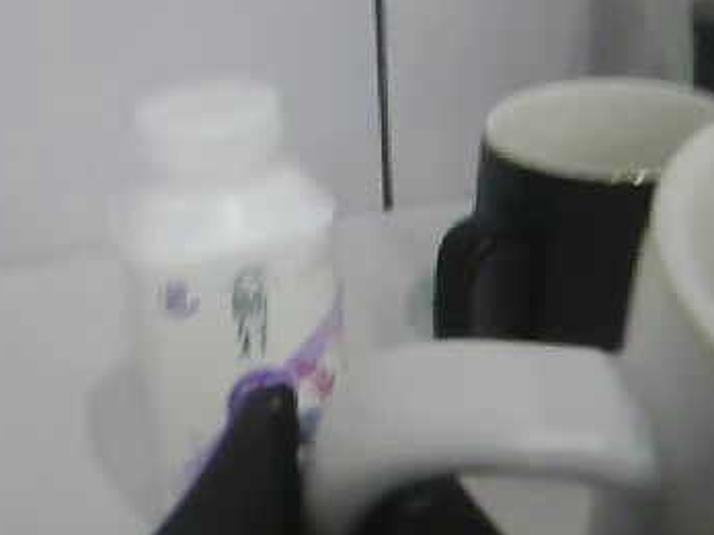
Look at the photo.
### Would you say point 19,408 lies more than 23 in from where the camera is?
no

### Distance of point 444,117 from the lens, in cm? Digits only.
47

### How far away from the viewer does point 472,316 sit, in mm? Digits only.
299

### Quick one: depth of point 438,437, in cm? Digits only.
10

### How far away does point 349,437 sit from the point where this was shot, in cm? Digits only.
10

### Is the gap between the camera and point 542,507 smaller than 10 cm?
no

